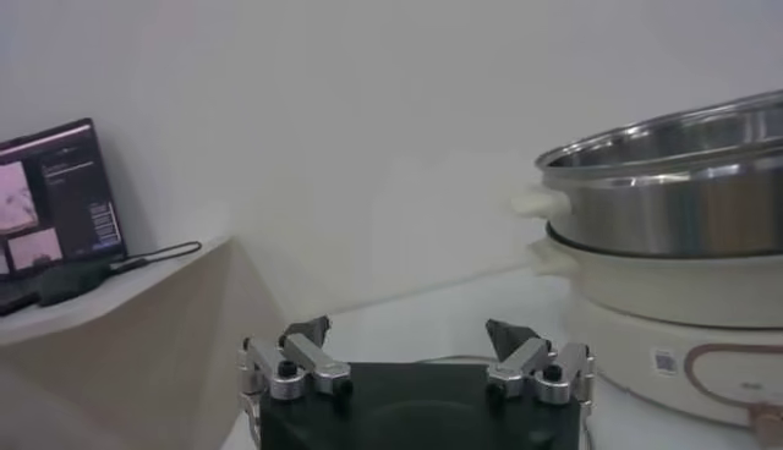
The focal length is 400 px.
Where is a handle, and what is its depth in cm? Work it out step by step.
Location: (542, 202)
Endpoints: (512, 199), (570, 205)
Span in the image = √((570 - 512)² + (205 - 199)²) = 58 px
Actual span ≈ 5.8 cm
Distance from the camera = focal length · actual span / span in the image = 400 · 5.8 / 58 = 40.0 cm
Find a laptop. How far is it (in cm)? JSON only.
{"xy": [58, 212], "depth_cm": 74.4}
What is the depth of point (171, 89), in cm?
72.6
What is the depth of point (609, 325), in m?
0.374
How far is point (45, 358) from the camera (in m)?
0.837
